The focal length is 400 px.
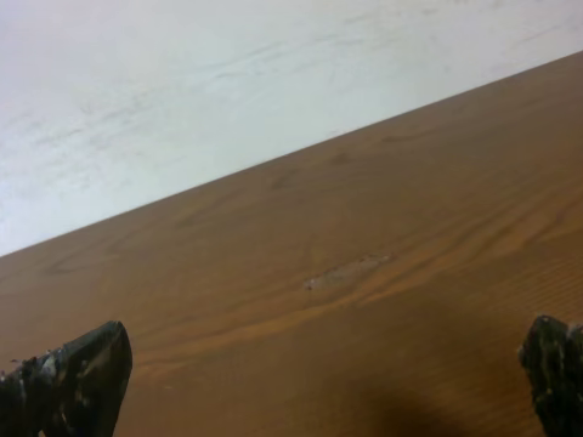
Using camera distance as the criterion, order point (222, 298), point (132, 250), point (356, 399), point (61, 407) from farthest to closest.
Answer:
1. point (132, 250)
2. point (222, 298)
3. point (356, 399)
4. point (61, 407)

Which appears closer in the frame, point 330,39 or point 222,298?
point 222,298

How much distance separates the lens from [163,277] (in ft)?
1.48

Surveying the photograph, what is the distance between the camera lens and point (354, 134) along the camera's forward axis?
594 millimetres

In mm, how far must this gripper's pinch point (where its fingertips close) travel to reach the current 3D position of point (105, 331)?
50

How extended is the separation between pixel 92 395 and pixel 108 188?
1.920ft

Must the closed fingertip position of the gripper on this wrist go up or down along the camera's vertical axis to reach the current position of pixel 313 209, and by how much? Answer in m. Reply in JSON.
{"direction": "up", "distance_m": 0.045}

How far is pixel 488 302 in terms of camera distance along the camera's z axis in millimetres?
276

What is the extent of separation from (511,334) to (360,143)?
0.36m

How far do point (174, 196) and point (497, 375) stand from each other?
0.52 m

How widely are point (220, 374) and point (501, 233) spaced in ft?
0.85

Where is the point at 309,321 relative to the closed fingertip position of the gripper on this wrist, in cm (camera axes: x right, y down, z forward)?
(0.8, 5.0, 22.9)

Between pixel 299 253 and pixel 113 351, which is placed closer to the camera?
pixel 113 351

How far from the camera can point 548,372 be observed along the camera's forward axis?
7.7 cm

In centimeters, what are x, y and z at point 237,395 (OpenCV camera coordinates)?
(-3.9, 12.8, 28.9)

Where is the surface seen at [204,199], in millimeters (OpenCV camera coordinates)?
(-124, -28, 581)

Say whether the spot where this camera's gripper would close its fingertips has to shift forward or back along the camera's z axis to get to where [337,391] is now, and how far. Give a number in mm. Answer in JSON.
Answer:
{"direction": "forward", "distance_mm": 169}

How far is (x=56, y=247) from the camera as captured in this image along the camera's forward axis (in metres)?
0.62

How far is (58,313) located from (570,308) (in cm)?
49.9

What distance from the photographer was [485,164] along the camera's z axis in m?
0.42

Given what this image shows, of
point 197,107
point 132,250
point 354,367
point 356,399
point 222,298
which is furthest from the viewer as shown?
point 197,107

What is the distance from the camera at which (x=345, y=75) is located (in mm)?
561

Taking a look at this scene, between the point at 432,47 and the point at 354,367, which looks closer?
the point at 354,367

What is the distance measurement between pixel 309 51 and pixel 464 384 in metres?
0.46

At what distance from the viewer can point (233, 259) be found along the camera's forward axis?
16.99 inches

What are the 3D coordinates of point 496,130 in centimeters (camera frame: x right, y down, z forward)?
(25.3, -10.9, 46.7)

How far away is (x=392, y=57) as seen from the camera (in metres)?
0.55
